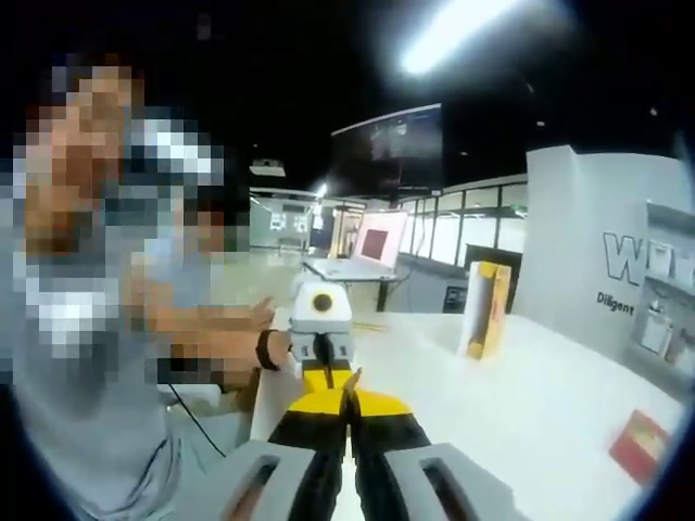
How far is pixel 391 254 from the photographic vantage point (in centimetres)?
83.1

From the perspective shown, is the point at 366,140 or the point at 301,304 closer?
the point at 301,304

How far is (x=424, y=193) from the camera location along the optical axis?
2.254 feet

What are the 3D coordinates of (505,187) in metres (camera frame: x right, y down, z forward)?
(2.511, -1.535, 2.867)

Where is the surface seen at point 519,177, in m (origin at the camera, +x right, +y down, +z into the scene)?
(2.609, -1.613, 2.552)

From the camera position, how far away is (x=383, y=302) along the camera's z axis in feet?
3.180

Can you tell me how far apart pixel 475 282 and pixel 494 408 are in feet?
1.033

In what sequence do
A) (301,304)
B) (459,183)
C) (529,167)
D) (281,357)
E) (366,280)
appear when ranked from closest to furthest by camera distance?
1. (301,304)
2. (281,357)
3. (366,280)
4. (529,167)
5. (459,183)

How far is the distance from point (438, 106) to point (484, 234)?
11.305 feet

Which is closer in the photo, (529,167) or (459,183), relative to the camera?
(529,167)

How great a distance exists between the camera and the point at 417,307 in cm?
257.0

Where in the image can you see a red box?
(641, 443)

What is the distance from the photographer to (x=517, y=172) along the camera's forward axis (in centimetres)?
254.8

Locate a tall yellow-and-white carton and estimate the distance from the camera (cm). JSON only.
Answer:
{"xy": [484, 309], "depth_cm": 50.9}

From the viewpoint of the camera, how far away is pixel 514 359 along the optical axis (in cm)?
49.8

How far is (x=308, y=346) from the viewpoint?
0.255 m

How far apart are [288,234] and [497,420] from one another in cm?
485.6

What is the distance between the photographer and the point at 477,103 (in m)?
1.599

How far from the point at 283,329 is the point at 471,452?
0.495 m
